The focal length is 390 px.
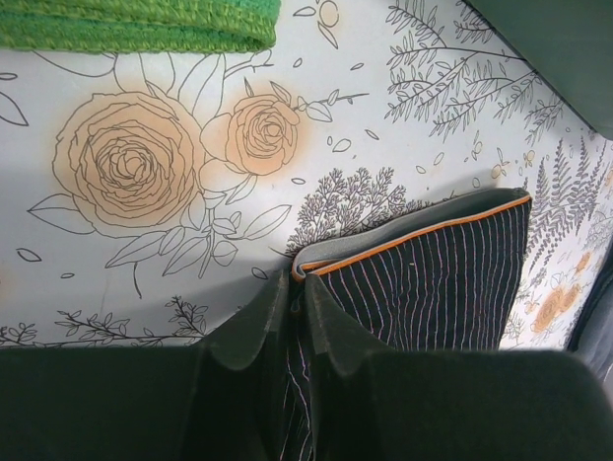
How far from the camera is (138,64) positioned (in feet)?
0.32

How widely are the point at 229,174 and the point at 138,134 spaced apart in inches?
1.17

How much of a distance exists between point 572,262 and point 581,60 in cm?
23.3

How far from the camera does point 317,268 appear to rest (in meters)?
0.15

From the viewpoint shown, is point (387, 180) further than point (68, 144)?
Yes

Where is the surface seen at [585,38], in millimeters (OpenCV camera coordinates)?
(98, -67, 136)

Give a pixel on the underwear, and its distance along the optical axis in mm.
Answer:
(436, 290), 195 mm

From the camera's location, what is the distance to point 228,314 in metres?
0.14

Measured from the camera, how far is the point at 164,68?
102mm

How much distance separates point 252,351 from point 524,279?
27.6 centimetres

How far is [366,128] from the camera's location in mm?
150

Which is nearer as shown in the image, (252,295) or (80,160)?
(80,160)

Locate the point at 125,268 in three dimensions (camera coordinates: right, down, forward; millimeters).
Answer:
(-55, 12, 115)

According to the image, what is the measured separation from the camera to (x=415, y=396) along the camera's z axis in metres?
0.03

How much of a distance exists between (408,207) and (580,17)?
90mm

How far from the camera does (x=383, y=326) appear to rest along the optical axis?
0.589 feet

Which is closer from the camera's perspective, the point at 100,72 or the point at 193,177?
the point at 100,72

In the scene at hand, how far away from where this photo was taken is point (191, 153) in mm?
115
